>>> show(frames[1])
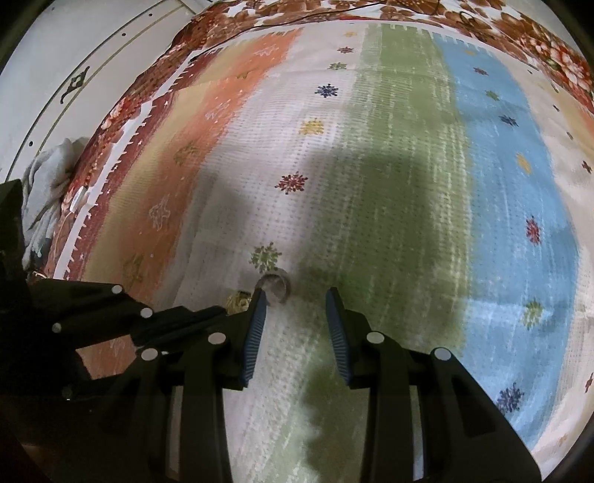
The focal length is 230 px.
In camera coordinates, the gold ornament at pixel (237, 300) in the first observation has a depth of 14.5 centimeters.
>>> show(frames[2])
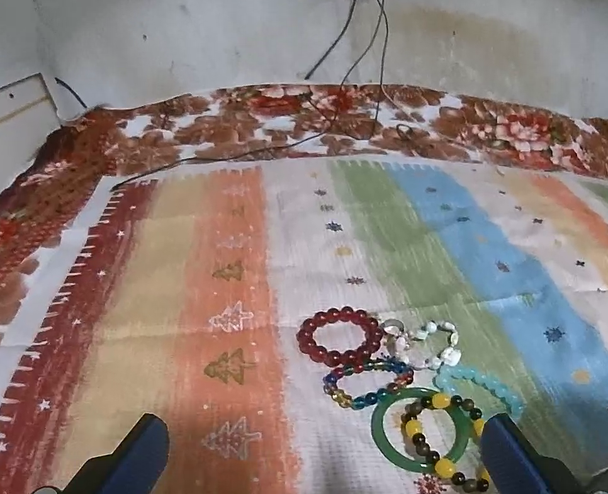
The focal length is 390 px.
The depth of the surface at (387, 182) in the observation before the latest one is 14.6 centimeters.
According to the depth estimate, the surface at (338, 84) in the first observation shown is 19.4 centimeters from the camera.
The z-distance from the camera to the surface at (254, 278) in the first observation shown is 14.7 centimeters.
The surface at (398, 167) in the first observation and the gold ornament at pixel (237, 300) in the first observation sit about 14.6 centimeters from each other.
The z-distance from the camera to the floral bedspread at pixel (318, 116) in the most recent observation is 94.1 centimeters.
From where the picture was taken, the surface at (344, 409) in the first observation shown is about 10.3 centimeters away.
